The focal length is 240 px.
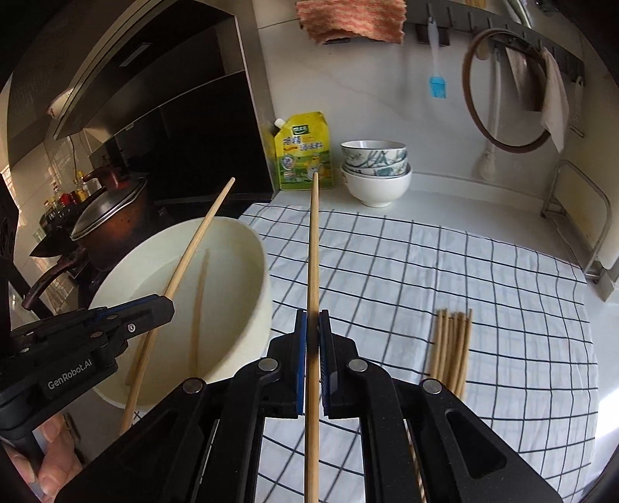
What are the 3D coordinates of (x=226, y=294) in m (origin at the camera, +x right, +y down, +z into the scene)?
(-0.107, 0.038, 0.288)

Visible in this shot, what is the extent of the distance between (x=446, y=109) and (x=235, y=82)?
1.345ft

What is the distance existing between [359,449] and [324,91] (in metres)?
0.562

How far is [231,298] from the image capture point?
28.3cm

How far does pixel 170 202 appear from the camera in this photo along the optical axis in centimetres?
62.5

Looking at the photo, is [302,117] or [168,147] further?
[168,147]

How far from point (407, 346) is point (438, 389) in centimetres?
18.6

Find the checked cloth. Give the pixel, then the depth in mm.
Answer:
(406,271), 307 mm

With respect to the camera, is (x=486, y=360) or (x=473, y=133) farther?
(x=473, y=133)

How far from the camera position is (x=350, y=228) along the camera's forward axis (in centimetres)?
38.0

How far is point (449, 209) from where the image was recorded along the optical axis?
16.03 inches

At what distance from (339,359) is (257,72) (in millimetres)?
509

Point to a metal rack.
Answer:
(580, 217)

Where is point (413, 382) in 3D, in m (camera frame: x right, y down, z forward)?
(0.103, 0.119, 0.201)

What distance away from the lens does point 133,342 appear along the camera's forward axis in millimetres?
241

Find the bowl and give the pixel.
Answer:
[247,310]

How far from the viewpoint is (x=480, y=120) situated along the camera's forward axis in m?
0.265

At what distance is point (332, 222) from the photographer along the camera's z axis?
39.4 centimetres

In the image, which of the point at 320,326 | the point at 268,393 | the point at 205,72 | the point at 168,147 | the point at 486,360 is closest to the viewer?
the point at 268,393

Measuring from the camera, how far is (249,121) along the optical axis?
39.8cm
